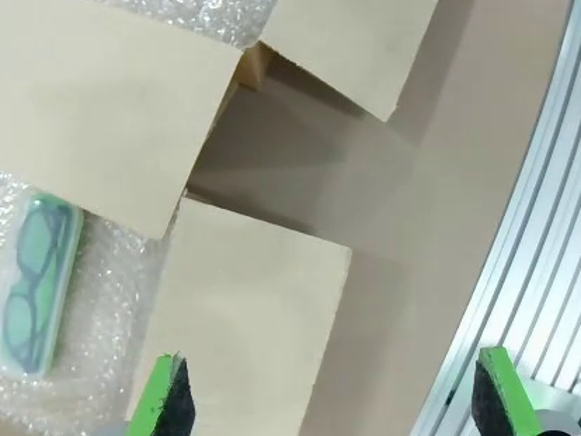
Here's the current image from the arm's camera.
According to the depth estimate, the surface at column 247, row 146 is 0.412 m from the camera.
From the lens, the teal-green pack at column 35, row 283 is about 0.387 m away.
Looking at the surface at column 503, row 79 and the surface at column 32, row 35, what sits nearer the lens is the surface at column 32, row 35.
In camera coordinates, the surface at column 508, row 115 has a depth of 0.411 m.
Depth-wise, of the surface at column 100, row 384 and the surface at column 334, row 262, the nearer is the surface at column 334, row 262.
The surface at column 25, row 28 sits 0.319 m from the camera.
